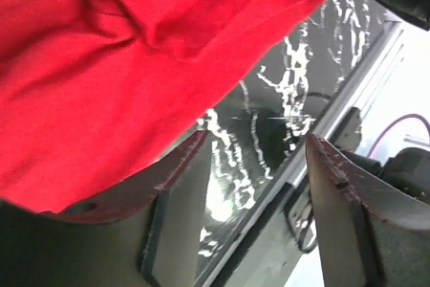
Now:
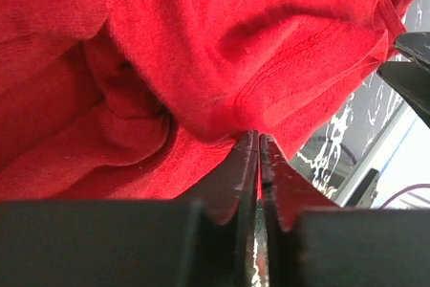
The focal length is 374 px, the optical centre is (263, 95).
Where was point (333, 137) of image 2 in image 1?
[295, 67]
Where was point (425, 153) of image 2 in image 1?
[415, 99]
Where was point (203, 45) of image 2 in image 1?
out of view
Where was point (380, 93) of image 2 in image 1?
[338, 34]
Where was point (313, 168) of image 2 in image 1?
[280, 93]
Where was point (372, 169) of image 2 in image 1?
[352, 108]
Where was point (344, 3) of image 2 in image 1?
out of view
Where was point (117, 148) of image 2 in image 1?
[103, 34]
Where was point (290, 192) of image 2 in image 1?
on the gripper
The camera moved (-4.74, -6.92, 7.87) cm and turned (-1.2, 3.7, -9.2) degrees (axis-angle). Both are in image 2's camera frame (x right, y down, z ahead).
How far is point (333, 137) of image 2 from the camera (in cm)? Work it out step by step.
In image 1: (295, 67)
Lens distortion: small
With the camera's turn undone = (295, 67) rotated by (1.2, -3.7, 9.2) degrees = (276, 63)
Parallax in y = 63 − 137 = -74 px
Pixels from centre = 63 − 95 = -32 px
Depth = (focal length × move down − pixels from centre × move ahead) / parallax = (374 × (-6.92) − (-32) × 7.87) / (-74) = (-2588.08 − (-251.84)) / (-74) = -2336.24 / (-74) = 31.6 cm
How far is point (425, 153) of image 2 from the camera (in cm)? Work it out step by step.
In image 1: (415, 99)
Lens distortion: small
With the camera's turn undone = (415, 99) rotated by (1.2, -3.7, 9.2) degrees = (386, 113)
Parallax in y = 113 − 153 = -40 px
Pixels from centre = 113 − 95 = 18 px
Depth = (focal length × move down − pixels from centre × move ahead) / parallax = (374 × (-6.92) − 18 × 7.87) / (-40) = (-2588.08 − 141.66) / (-40) = -2729.74 / (-40) = 68.2 cm
